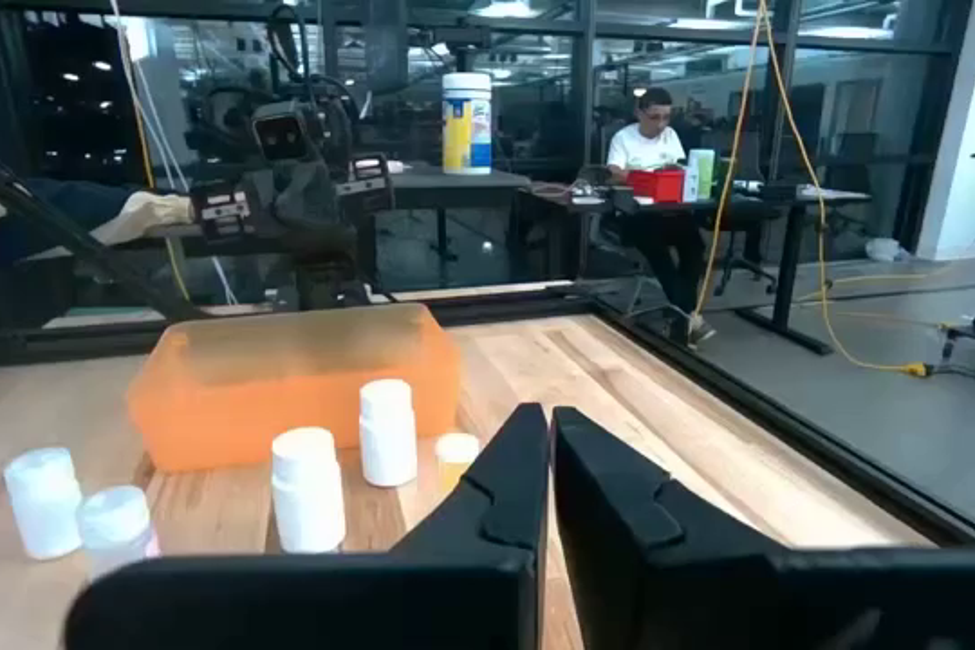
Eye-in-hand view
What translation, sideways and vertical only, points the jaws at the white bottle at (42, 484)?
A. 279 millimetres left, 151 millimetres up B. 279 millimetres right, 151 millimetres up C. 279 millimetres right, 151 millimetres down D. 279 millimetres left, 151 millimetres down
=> D.
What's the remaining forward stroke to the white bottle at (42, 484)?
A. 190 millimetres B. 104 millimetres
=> A.
